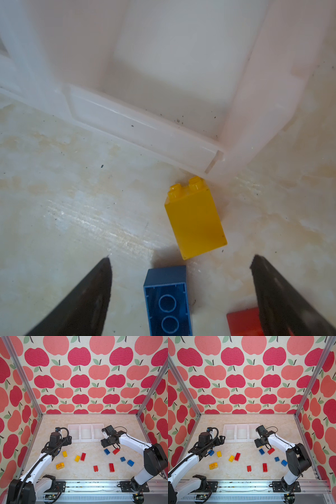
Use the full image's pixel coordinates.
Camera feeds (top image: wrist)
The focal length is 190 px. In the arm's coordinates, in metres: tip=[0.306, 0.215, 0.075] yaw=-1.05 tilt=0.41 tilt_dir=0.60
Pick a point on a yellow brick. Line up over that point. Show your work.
Yellow brick: pixel (194, 224)
Spot straight below the gripper: (180, 236)
Offset right in the image ≈ 0.009 m
Offset up in the image ≈ 0.008 m
Image right, in the arm's axes = (cos(yaw), sin(yaw)) = (cos(-1.05), sin(-1.05)) = (0.498, -0.867)
Image up, in the arm's axes = (-sin(yaw), cos(yaw)) = (0.867, 0.498)
Move = offset right * image right + offset up * image up = 0.009 * (0.498, -0.867) + 0.008 * (0.867, 0.498) = (0.011, -0.004) m
Target = tip + move = (0.306, 0.215) + (0.011, -0.004) = (0.317, 0.211) m
Distance to move = sqrt(0.011^2 + (-0.004)^2) = 0.012 m
Lined up before moving (within 0.02 m)? 0.012 < 0.02, so yes
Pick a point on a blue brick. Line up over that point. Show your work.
Blue brick: pixel (168, 302)
Spot straight below the gripper: (180, 236)
Offset right in the image ≈ -0.008 m
Offset up in the image ≈ -0.053 m
Image right, in the arm's axes = (cos(yaw), sin(yaw)) = (cos(-1.05), sin(-1.05)) = (0.498, -0.867)
Image up, in the arm's axes = (-sin(yaw), cos(yaw)) = (0.867, 0.498)
Move = offset right * image right + offset up * image up = -0.008 * (0.498, -0.867) + (-0.053) * (0.867, 0.498) = (-0.050, -0.019) m
Target = tip + move = (0.306, 0.215) + (-0.050, -0.019) = (0.256, 0.196) m
Distance to move = sqrt((-0.050)^2 + (-0.019)^2) = 0.053 m
Lined up before moving (within 0.02 m)? 0.053 >= 0.02, so no
